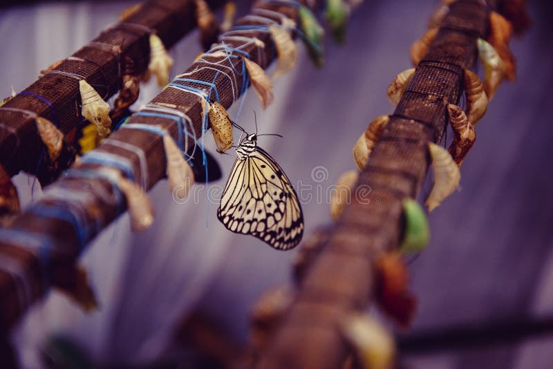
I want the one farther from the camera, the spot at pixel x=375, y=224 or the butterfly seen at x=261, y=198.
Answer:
The butterfly seen at x=261, y=198.
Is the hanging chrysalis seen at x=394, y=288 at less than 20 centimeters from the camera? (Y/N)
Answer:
N.
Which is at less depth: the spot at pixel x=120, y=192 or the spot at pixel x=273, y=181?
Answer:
The spot at pixel x=120, y=192.
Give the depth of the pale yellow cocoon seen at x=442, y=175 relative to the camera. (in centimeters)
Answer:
39.2 centimeters.
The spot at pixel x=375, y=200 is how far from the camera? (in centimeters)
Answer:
34.8 centimeters.
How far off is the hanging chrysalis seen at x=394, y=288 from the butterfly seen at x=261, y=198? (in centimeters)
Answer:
13.9 centimeters.
